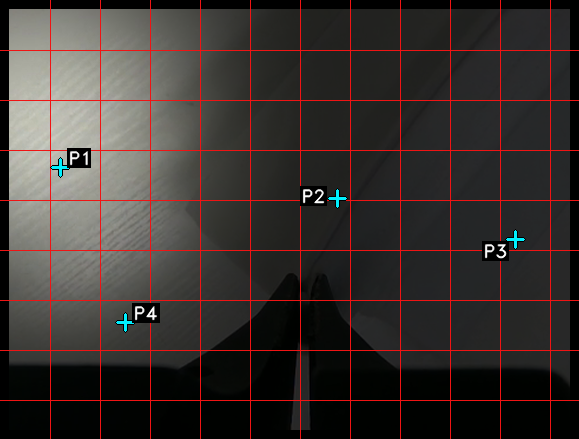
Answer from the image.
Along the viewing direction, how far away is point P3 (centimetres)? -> From the lens, point P3 is about 29.6 cm away.
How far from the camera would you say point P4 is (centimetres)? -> In this image, the depth of point P4 is roughly 27.4 cm.
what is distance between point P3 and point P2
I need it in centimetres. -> The real-world distance between point P3 and point P2 is approximately 12.7 cm.
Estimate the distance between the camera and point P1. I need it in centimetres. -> The camera's distance to point P1 comes out to 25.5 cm.
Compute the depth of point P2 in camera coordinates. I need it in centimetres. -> Measured from the camera, point P2 is 27.0 cm away.
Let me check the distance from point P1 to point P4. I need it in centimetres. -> A string stretched from point P1 to point P4 would measure 9.3 cm.
